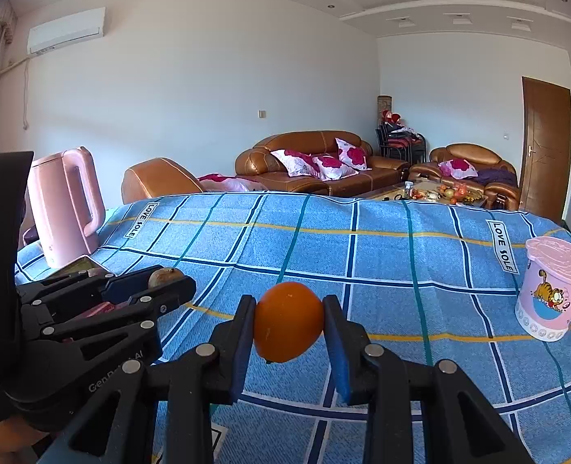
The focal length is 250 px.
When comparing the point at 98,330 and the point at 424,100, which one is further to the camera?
the point at 424,100

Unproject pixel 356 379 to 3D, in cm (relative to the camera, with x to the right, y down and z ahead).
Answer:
(2.1, 4.3, 6.2)

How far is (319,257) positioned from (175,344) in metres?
0.195

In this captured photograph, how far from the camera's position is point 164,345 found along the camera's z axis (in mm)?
199

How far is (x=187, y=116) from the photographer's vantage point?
2.129 meters

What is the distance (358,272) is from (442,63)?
4.363 meters

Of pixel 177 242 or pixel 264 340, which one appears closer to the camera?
pixel 264 340

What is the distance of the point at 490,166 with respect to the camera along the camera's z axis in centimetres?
240.5

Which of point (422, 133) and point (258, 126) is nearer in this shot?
point (258, 126)

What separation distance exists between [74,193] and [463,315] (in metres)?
0.616

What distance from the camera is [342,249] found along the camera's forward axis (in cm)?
31.4

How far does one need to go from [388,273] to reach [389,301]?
0.044m

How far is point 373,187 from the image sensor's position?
8.521 feet

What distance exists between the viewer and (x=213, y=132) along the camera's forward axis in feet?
7.711

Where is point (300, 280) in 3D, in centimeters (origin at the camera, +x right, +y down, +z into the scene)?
(1.7, 5.5, 28.0)

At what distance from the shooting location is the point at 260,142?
2663mm

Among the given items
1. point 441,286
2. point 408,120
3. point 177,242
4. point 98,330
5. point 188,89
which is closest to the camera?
point 98,330

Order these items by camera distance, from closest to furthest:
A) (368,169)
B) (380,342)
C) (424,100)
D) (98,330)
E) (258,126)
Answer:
(98,330)
(380,342)
(258,126)
(368,169)
(424,100)

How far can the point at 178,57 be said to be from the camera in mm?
1840

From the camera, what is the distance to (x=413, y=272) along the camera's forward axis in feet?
0.877

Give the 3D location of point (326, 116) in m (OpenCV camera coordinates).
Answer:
(0.572, -1.603, 3.192)

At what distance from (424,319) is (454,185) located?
2111 mm

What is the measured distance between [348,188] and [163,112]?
1.940 meters
